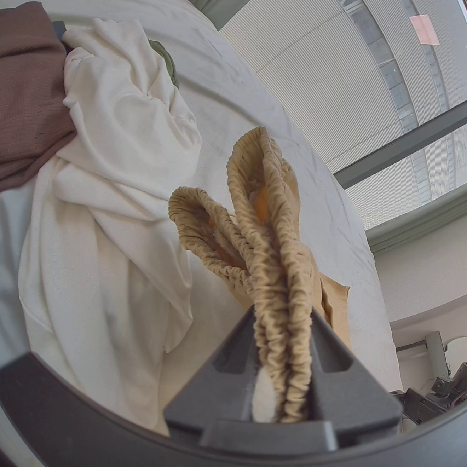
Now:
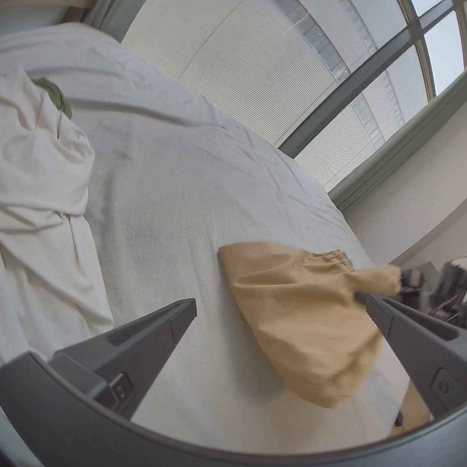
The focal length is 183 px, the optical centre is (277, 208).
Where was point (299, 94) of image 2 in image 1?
[368, 130]
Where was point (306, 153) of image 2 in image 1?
[356, 188]
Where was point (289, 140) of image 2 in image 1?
[345, 171]
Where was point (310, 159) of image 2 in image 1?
[357, 193]
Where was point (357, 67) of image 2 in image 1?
[427, 119]
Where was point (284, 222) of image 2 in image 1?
[332, 255]
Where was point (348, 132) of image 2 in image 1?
[403, 179]
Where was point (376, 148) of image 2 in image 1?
[424, 202]
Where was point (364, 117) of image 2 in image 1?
[422, 170]
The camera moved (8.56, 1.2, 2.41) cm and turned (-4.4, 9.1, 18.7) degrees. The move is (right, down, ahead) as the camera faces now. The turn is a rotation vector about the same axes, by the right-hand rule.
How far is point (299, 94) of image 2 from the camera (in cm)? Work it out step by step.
Same point in image 1: (368, 130)
Lens distortion: too large to triangulate
Depth by eye ≈ 119.9 cm
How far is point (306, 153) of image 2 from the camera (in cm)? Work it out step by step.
Same point in image 1: (356, 188)
Lens distortion: small
Without the rotation = (356, 188) rotated by (4.4, -9.1, -18.7) degrees = (313, 156)
Shift in x = 313 − 306 = 7 px, too small to triangulate
Depth by eye ≈ 149.9 cm
